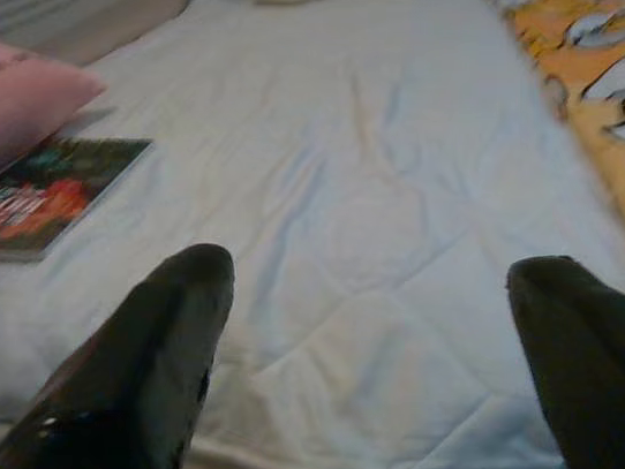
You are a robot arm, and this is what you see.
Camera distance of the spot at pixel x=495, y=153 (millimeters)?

I'd estimate 438 mm.

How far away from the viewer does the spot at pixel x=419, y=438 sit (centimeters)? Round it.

Roughly 29 cm from the viewpoint.

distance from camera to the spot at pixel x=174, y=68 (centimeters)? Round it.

It's roughly 83 cm from the lens.

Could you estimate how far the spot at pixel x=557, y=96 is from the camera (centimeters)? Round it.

About 50 cm from the camera.

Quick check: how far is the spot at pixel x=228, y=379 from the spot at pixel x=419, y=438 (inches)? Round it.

It comes to 5 in.

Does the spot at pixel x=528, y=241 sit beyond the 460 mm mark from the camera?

nope

